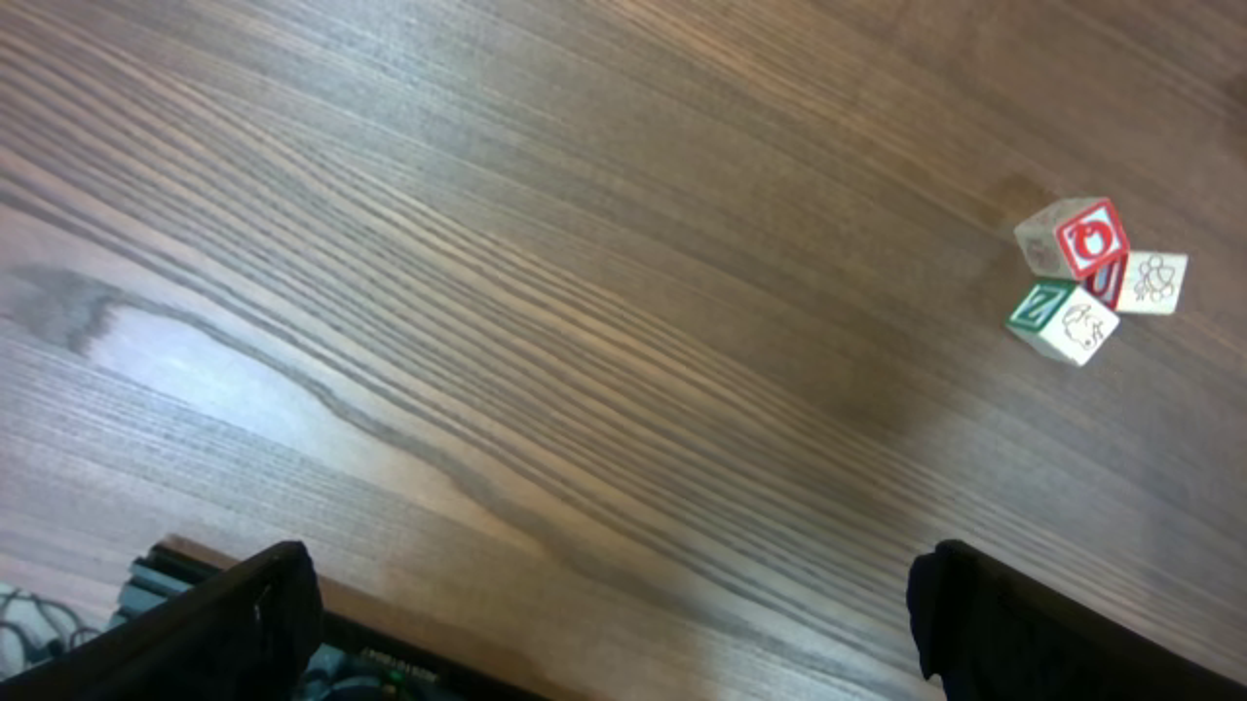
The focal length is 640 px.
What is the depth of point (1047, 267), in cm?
31.9
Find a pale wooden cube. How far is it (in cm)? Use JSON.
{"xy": [1062, 322], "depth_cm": 30.8}
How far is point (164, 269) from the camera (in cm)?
31.4
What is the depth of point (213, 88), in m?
0.298
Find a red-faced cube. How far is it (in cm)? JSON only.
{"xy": [1072, 240], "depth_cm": 30.1}
